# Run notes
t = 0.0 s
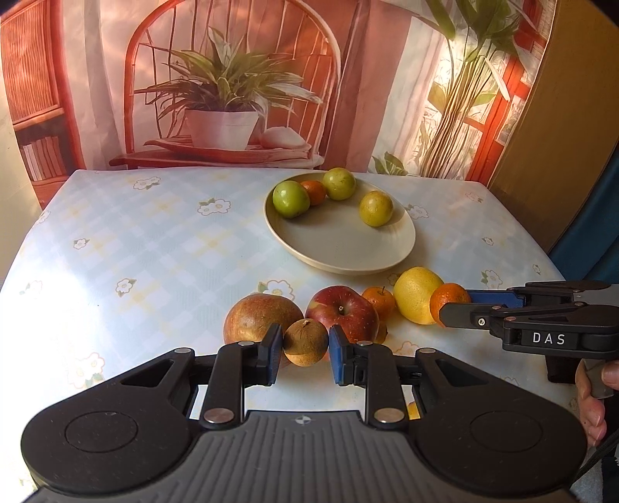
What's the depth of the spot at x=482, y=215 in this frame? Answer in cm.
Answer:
46.8 centimeters
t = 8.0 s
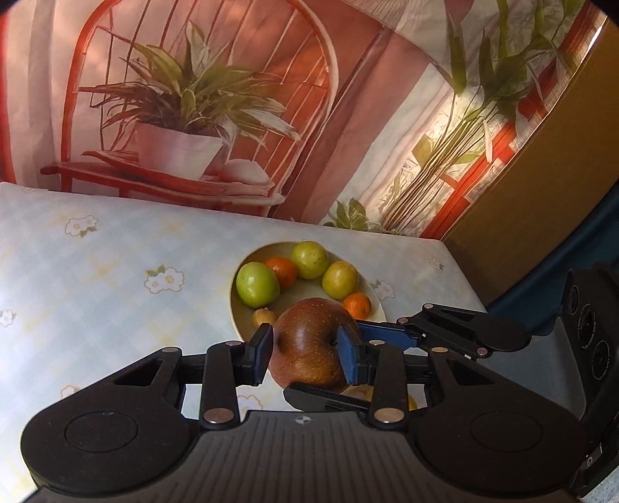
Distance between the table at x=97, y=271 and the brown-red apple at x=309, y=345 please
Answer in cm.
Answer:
25.0 centimeters
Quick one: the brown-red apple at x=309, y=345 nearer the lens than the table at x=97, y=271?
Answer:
Yes
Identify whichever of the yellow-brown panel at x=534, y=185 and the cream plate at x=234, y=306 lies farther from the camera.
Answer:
The yellow-brown panel
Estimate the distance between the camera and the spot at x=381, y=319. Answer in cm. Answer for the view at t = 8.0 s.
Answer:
35.0 centimeters
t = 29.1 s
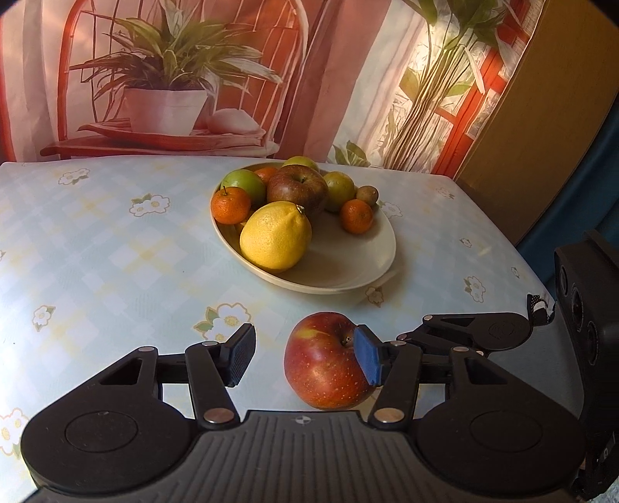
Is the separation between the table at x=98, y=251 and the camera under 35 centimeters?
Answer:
Yes
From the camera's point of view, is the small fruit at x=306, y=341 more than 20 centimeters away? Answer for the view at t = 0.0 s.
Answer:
No
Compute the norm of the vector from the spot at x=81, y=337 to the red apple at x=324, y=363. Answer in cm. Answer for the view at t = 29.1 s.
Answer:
18.1 centimeters
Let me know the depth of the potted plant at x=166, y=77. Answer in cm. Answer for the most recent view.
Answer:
34.2 centimeters
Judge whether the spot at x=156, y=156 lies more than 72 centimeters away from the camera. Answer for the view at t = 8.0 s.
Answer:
No
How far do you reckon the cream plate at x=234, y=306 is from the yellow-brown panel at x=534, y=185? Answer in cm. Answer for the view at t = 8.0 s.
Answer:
76.9 centimeters
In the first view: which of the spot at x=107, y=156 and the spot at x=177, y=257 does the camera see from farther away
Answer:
The spot at x=107, y=156
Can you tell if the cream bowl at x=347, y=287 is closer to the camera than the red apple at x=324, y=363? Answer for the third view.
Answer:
No
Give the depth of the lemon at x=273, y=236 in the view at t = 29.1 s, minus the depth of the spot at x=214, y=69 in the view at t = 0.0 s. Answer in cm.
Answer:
-19.5 centimeters
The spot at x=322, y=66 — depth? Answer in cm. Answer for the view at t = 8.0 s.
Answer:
34.3 centimeters
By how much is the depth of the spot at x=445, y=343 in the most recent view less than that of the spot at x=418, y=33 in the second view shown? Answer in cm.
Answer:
14.3 centimeters
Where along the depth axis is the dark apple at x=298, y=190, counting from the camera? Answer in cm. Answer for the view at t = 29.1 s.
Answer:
25.6 centimeters
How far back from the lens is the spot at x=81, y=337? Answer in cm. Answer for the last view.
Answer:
16.5 centimeters
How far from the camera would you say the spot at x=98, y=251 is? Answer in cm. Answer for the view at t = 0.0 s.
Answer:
29.2 centimeters
